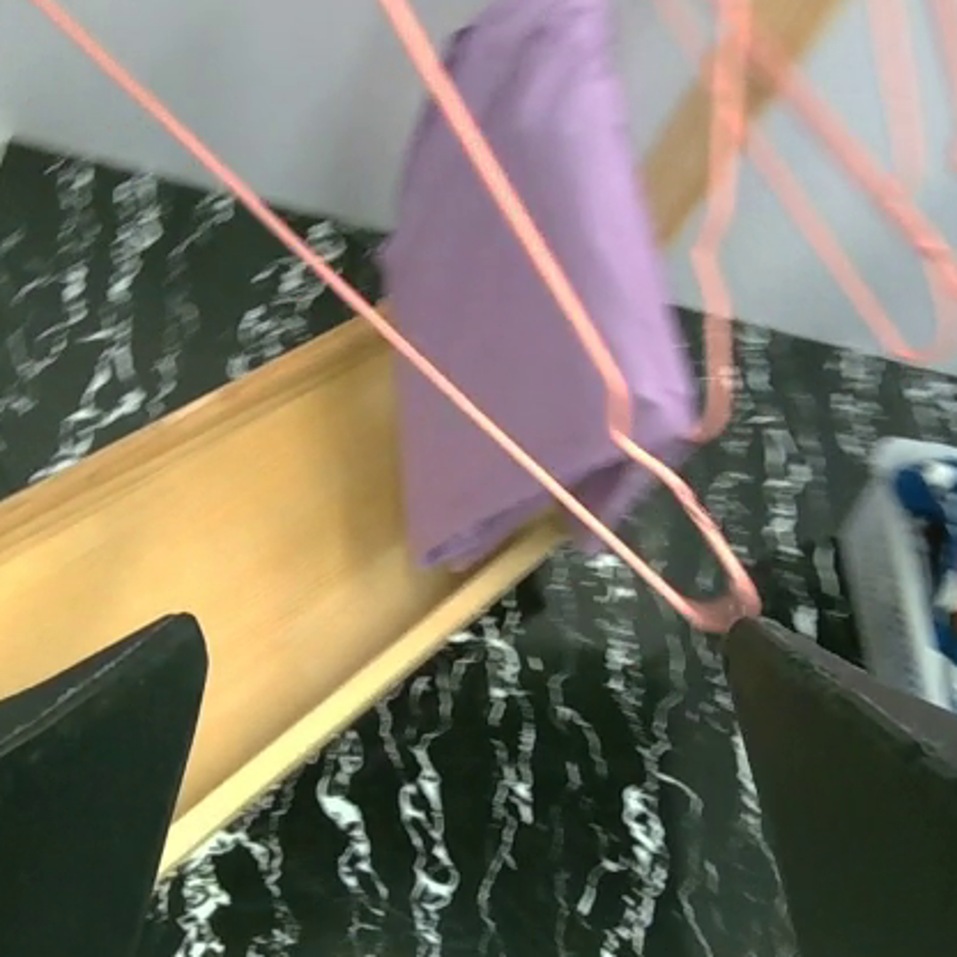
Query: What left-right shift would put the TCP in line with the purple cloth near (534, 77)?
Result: About 25 mm right, I think.
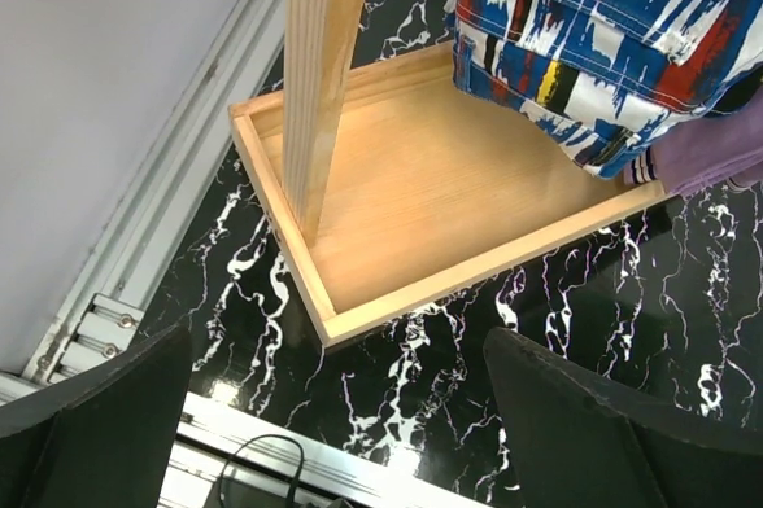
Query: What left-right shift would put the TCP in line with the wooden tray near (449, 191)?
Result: About 103 mm right, I think.
